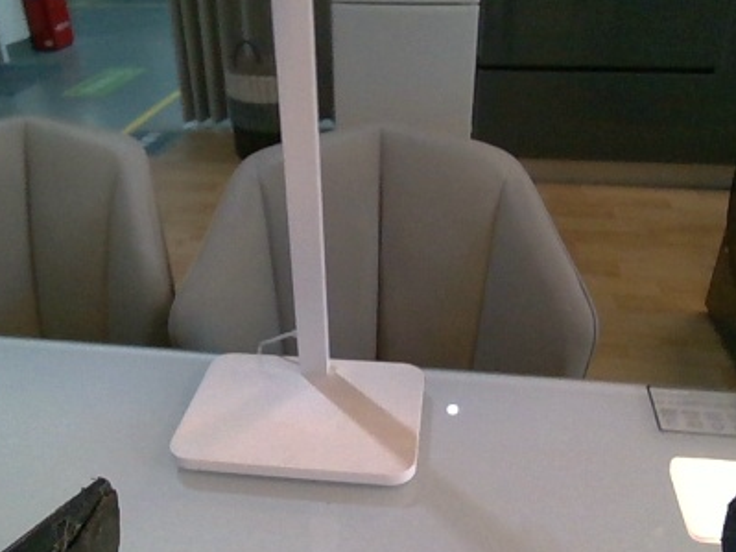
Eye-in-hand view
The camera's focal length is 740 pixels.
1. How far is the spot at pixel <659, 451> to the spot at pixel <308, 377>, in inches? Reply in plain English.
Around 13.7 inches.
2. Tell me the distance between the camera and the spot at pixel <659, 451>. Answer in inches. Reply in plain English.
The spot at pixel <659, 451> sits about 26.7 inches away.
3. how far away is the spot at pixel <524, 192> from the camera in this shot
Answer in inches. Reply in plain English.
36.7 inches from the camera.
